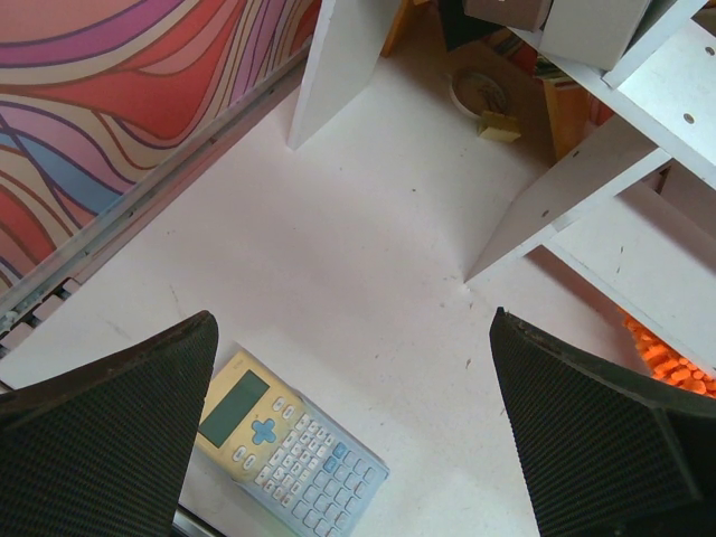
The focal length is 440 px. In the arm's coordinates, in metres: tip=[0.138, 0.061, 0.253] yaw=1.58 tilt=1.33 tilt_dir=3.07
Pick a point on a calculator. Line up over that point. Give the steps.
Calculator: pixel (280, 446)
Spot straight below the gripper: (265, 408)
Offset right in the image ~ 0.014 m
Offset up in the image ~ -0.028 m
Image right, in the arm's axes = (cos(yaw), sin(yaw)) = (cos(1.58), sin(1.58)) = (-0.009, 1.000)
Image up, in the arm's axes = (-sin(yaw), cos(yaw)) = (-1.000, -0.009)
Move = offset right * image right + offset up * image up = 0.014 * (-0.009, 1.000) + (-0.028) * (-1.000, -0.009) = (0.028, 0.014) m
Target = tip + move = (0.138, 0.061) + (0.028, 0.014) = (0.166, 0.075) m
Length of the move = sqrt(0.028**2 + 0.014**2) = 0.031 m
Already lined up (within 0.02 m)? 0.031 >= 0.02, so no
